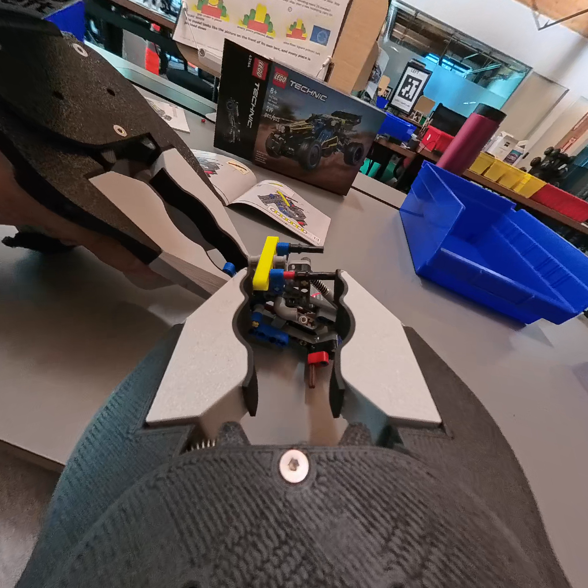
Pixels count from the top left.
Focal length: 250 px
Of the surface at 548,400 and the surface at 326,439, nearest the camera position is the surface at 326,439.
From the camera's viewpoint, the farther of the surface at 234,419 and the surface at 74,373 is the surface at 74,373.
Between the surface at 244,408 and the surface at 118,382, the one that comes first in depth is the surface at 244,408.
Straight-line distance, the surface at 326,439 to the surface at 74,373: 15 centimetres.
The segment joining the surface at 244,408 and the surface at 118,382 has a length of 10 centimetres.
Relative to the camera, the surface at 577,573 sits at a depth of 15 centimetres.
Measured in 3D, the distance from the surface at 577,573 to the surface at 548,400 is 16 centimetres.
